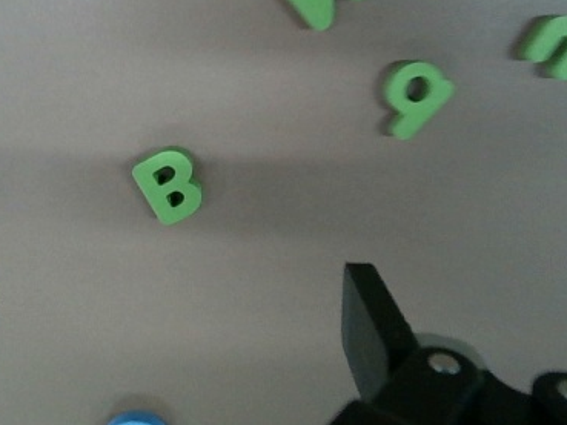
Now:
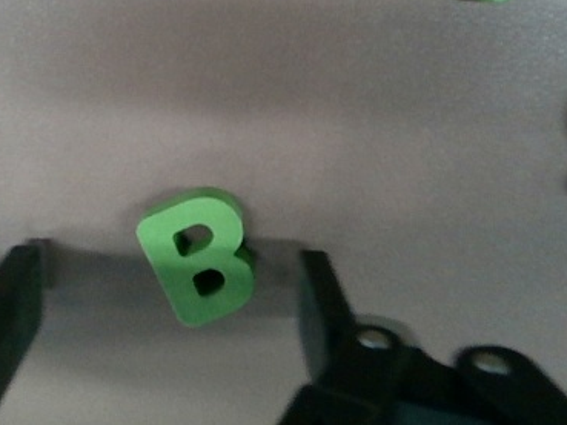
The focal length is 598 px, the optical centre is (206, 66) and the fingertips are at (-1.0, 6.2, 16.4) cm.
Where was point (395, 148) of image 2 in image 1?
[277, 115]
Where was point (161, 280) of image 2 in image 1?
[148, 199]
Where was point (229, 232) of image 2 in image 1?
[184, 169]
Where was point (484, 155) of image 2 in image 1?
[328, 116]
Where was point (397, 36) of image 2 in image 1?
[270, 53]
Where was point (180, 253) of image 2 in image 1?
[158, 183]
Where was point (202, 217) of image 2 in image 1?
[168, 162]
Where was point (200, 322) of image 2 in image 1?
[172, 222]
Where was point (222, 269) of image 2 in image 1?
[182, 190]
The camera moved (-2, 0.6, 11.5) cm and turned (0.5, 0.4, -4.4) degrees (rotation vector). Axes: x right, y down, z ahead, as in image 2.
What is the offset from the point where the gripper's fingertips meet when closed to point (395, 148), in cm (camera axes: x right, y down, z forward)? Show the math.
Same point in image 1: (277, 115)
Lens distortion: small
With the camera's turn undone = (277, 115) rotated by (-0.5, -0.4, 4.4) degrees = (269, 125)
Parallax in x = 269 - 395 = -126 px
Pixels from centre = 269 - 206 = 63 px
Depth = (focal length * move right - pixels from centre * move ahead) / parallax = (598 * (-2) - 63 * 11.5) / (-126) = (-1196 - 724.5) / (-126) = -1920.5 / (-126) = 15.2 cm
Right of the camera = (x - centre x) * depth / focal length = (395 - 206) * 15.2 / 598 = 4.8 cm
Down from the camera = (y - centre y) * depth / focal length = (148 - 66) * 15.2 / 598 = 2.1 cm
From the fingertips = (right, down, depth) - fingertips = (4.8, 2.1, 15.2) - (-1.0, 6.2, 16.4) = (5.8, -4.1, -1.2) cm
Would closing now pinch that exact spot? no
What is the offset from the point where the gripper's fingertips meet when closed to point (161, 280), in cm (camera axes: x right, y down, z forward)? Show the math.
Same point in image 1: (148, 199)
Lens distortion: small
With the camera's turn undone = (148, 199) rotated by (-0.5, -0.4, 4.4) degrees = (133, 200)
Parallax in y = 200 - 280 = -80 px
Pixels from centre = 200 - 66 = 134 px
Depth = (focal length * move down - pixels from centre * move ahead) / parallax = (598 * 0.6 - 134 * 11.5) / (-80) = (358.8 - 1541) / (-80) = -1182.2 / (-80) = 14.8 cm
Right of the camera = (x - centre x) * depth / focal length = (161 - 206) * 14.8 / 598 = -1.1 cm
Down from the camera = (y - centre y) * depth / focal length = (280 - 66) * 14.8 / 598 = 5.3 cm
From the fingertips = (right, down, depth) - fingertips = (-1.1, 5.3, 14.8) - (-1.0, 6.2, 16.4) = (-0.1, -0.9, -1.6) cm
Would closing now pinch that exact spot? maybe
